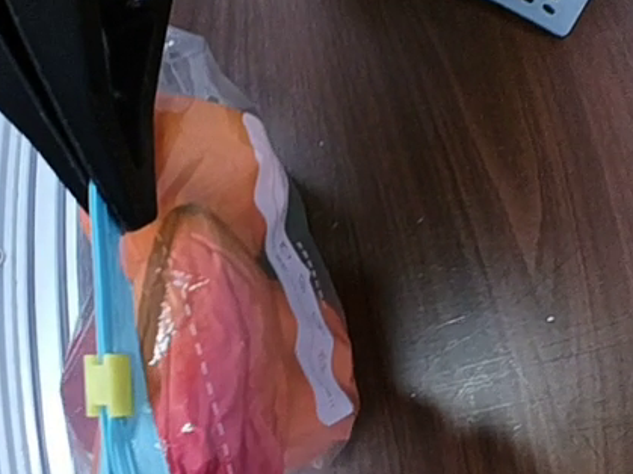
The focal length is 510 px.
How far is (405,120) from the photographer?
0.289 meters

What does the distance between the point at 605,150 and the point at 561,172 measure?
3.3 centimetres

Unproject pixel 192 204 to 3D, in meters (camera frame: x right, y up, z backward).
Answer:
(-0.034, 0.009, -0.137)

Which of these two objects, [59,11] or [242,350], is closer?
[59,11]

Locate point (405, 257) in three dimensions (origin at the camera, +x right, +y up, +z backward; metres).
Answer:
(0.048, -0.011, -0.271)

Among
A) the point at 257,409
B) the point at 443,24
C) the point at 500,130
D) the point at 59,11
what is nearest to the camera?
the point at 59,11

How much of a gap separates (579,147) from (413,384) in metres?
0.162

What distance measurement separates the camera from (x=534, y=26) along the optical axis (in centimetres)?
28.6

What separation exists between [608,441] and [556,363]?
0.054 metres

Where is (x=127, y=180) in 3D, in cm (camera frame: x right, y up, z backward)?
(-4.6, 1.4, -11.9)

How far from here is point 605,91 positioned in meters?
0.268

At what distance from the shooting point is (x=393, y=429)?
252mm

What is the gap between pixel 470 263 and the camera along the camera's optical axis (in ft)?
0.865

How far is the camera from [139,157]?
0.128m

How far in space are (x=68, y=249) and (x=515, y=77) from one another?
0.999 ft

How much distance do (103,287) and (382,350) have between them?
0.178 metres

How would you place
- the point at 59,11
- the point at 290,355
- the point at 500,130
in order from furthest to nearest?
the point at 500,130 → the point at 290,355 → the point at 59,11

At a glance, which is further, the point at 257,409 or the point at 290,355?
the point at 290,355

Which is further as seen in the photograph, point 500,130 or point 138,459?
point 500,130

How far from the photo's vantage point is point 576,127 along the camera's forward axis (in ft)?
0.878

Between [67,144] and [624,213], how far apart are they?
271 mm

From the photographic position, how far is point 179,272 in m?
0.123

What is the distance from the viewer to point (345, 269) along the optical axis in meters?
0.276
